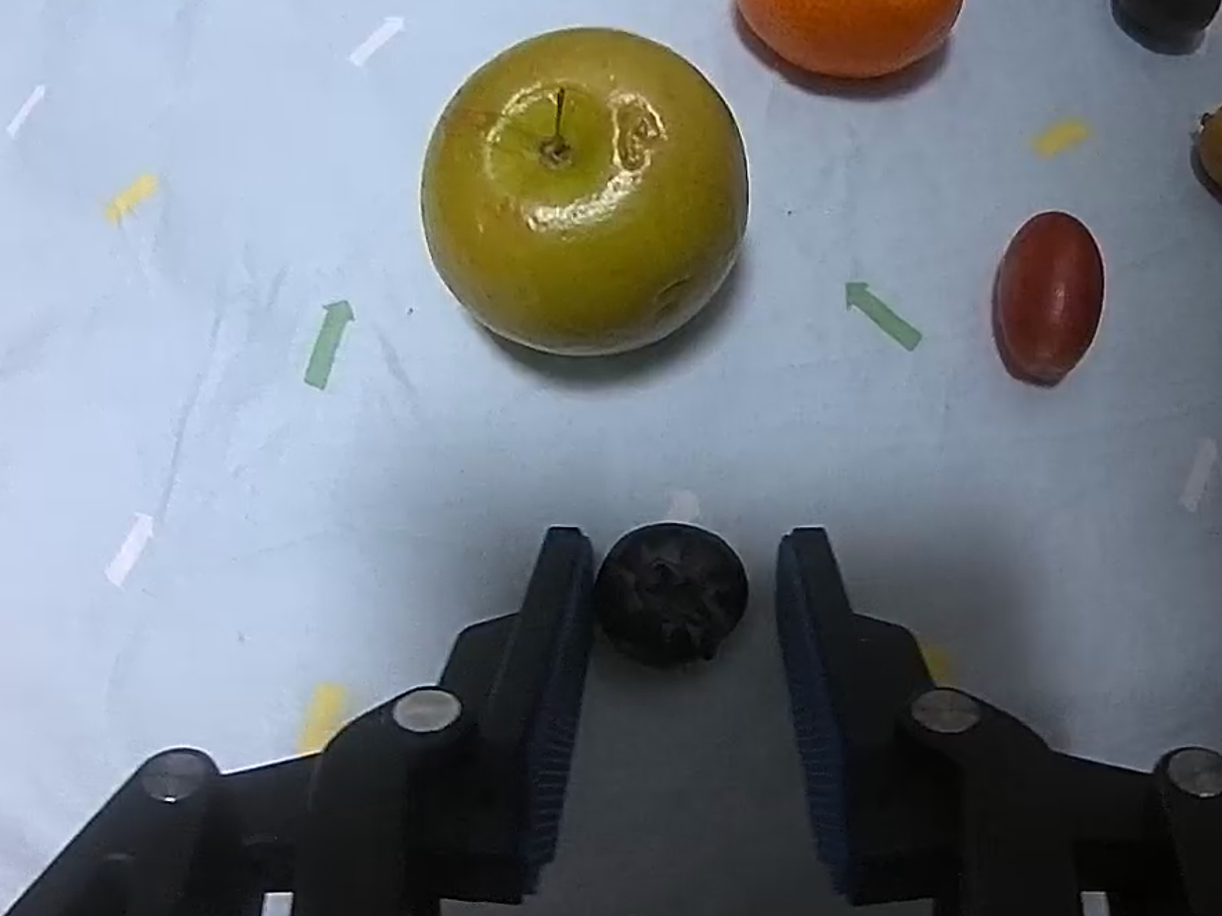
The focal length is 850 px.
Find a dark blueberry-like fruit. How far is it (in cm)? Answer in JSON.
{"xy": [674, 584], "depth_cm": 11.6}
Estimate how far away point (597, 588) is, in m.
0.12
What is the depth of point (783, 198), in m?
0.15
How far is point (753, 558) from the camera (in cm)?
12.9
